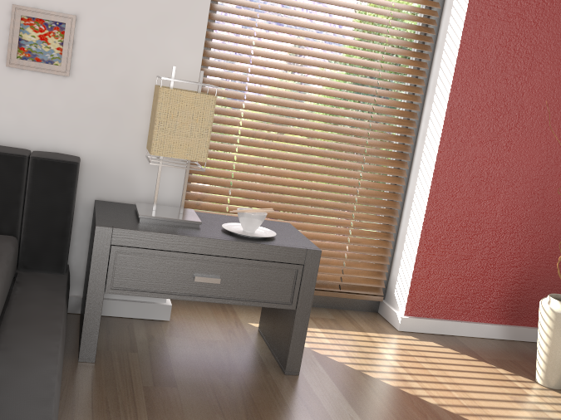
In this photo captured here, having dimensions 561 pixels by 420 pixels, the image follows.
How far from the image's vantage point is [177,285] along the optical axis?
88.2 inches

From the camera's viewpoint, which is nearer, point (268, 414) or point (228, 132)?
point (268, 414)

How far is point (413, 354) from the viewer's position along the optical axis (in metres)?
2.79

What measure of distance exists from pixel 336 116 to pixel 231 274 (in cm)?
106

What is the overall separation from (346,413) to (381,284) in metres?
1.10

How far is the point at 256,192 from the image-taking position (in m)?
3.00

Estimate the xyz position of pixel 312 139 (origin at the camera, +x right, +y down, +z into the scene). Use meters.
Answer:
(0.13, -0.29, 3.06)

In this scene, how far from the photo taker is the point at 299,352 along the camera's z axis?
7.80 feet

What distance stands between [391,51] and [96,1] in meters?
1.20

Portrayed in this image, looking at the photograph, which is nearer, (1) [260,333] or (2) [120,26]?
(2) [120,26]

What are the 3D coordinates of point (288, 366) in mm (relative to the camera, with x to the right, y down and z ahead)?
(27, 505, 2379)

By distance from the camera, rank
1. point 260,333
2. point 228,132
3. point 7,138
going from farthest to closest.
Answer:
1. point 228,132
2. point 260,333
3. point 7,138

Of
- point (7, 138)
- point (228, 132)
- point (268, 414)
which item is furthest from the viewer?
point (228, 132)

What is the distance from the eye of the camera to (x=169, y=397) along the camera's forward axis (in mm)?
2077

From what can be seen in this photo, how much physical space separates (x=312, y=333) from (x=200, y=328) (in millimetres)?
443

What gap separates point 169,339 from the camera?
2.51 meters

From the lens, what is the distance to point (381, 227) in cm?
316

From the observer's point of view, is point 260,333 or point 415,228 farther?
point 415,228

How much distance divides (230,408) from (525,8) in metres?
1.94

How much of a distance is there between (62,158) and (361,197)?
1.31 meters

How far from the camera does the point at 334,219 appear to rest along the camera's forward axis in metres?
3.10

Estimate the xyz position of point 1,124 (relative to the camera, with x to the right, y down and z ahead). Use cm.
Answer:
(-93, -28, 243)

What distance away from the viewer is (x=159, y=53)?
8.24 feet
